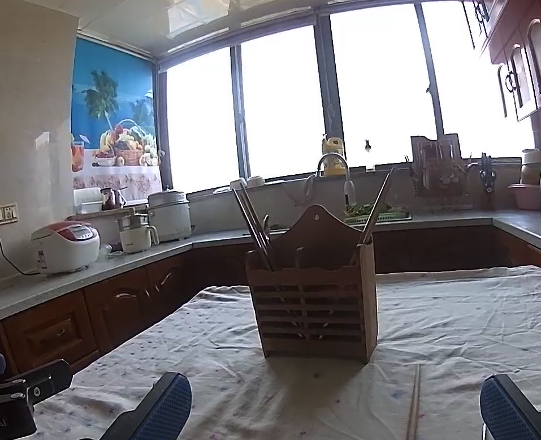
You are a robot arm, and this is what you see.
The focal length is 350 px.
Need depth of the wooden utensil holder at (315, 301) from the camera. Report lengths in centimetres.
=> I'd say 39.2 centimetres.
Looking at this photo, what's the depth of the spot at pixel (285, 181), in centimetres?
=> Estimated at 213.2 centimetres.
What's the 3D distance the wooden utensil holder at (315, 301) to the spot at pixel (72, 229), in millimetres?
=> I'd say 1301 millimetres.
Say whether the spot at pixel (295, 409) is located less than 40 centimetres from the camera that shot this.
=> Yes.
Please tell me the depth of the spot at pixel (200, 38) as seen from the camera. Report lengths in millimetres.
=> Somewhere near 2478 millimetres.
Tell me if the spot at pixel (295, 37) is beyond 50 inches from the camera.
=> Yes.
